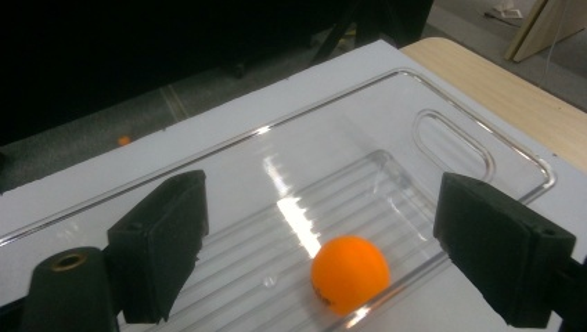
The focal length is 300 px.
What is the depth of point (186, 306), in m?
0.173
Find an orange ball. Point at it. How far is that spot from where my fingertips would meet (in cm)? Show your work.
Where the fingertips would meet: pixel (316, 183), depth ~ 11.2 cm
Orange ball: pixel (350, 275), depth ~ 14.4 cm
Ahead = object depth - fingertip depth = 14.4 - 11.2 = 3.2 cm
Right of the fingertips ~ 1.9 cm
Down from the fingertips ~ 4.6 cm
Total distance = sqrt(ahead**2 + right**2 + down**2) = sqrt(3.2**2 + 1.9**2 + 4.6**2) = 5.9 cm
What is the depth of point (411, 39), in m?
1.253
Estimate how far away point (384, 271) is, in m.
0.148
